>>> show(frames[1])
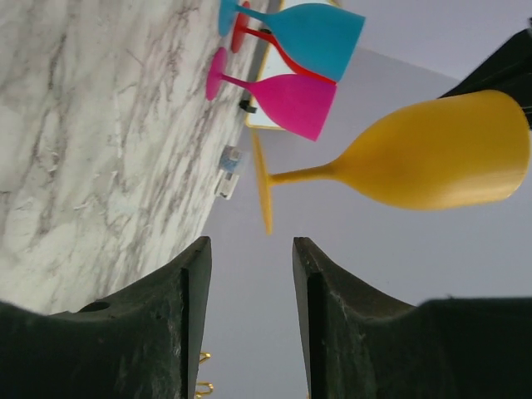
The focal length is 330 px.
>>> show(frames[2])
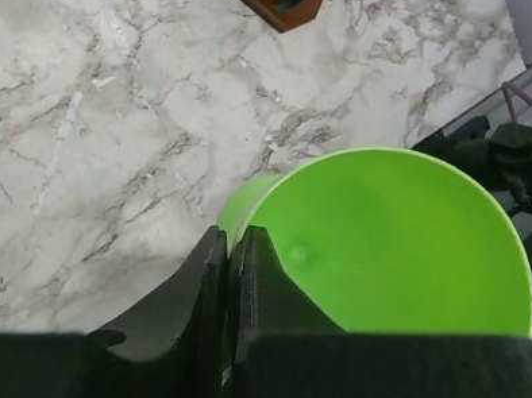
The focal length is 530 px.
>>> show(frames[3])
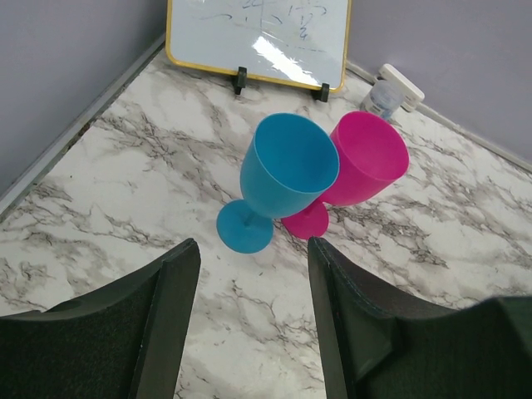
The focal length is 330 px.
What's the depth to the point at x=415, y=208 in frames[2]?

It's about 6.9 inches away.

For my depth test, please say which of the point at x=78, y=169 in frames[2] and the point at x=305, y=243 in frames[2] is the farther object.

It would be the point at x=78, y=169 in frames[2].

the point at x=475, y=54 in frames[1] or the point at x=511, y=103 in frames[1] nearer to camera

The point at x=511, y=103 in frames[1] is closer to the camera.

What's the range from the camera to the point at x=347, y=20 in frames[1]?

14.6 inches.

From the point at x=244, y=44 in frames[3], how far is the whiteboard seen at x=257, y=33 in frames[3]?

That's roughly 1.1 inches.

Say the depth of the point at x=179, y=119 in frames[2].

It's roughly 16.3 inches from the lens.

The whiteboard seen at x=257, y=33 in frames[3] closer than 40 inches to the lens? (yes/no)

Yes.

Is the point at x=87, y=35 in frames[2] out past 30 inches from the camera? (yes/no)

No.

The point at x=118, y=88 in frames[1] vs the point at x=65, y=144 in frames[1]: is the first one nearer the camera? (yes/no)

No.

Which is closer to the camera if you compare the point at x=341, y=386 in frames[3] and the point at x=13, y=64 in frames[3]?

The point at x=341, y=386 in frames[3] is nearer the lens.

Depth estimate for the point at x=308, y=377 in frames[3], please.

Maybe 14.1 inches.

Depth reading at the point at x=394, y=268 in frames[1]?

Maybe 32.9 inches.

